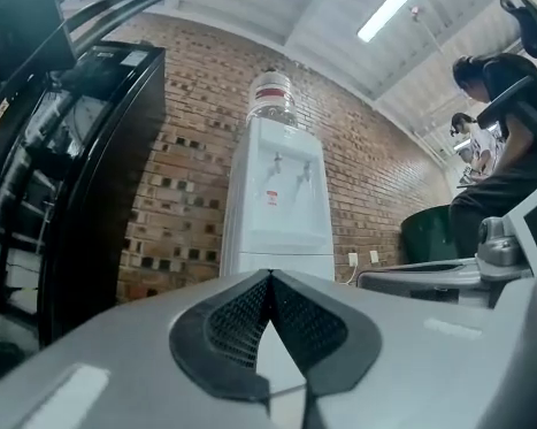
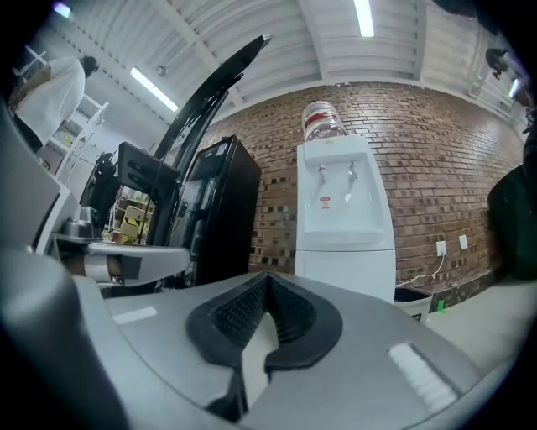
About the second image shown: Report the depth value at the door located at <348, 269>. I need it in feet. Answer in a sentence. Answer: The distance from the camera to the door located at <348, 269> is 1 ft.
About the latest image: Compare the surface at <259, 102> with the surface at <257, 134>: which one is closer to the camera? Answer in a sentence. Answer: Between the surface at <259, 102> and the surface at <257, 134>, the one closer to the camera is the surface at <257, 134>.
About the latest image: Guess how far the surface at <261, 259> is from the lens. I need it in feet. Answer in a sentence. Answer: The range from the camera to the surface at <261, 259> is 3 ft.
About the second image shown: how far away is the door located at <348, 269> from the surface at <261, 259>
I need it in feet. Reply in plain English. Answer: Straight-line distance, the surface at <261, 259> to the door located at <348, 269>: 2 ft.
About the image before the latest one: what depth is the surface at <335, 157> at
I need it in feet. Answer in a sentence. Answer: Seen from the camera, the surface at <335, 157> lies at a depth of 4 ft.
